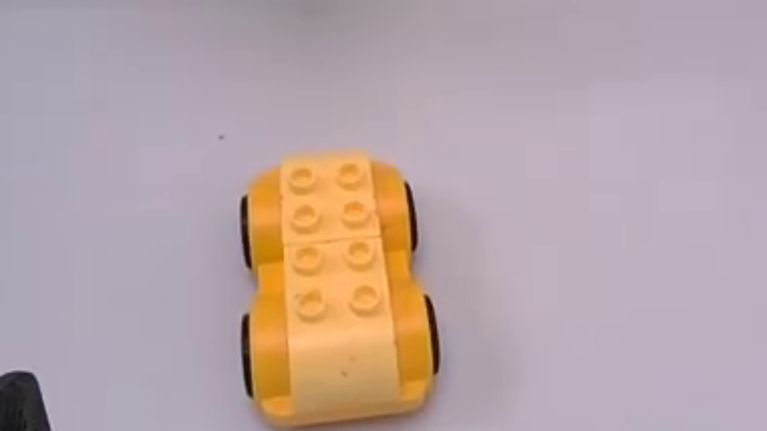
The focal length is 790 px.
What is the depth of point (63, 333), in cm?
26.7
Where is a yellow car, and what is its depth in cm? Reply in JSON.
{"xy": [337, 327], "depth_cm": 23.3}
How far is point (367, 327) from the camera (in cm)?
23.4
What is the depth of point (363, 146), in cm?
33.1
